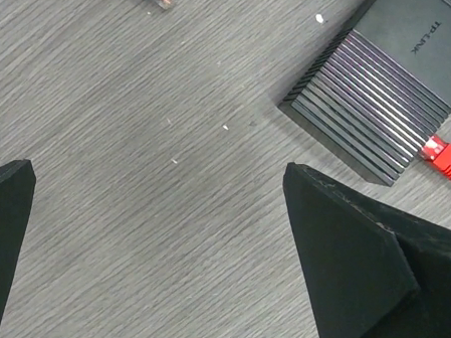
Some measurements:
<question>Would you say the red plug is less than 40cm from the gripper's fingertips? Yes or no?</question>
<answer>yes</answer>
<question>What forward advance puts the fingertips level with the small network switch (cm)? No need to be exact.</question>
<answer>I'd say 8cm.</answer>
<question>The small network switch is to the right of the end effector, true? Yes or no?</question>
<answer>yes</answer>
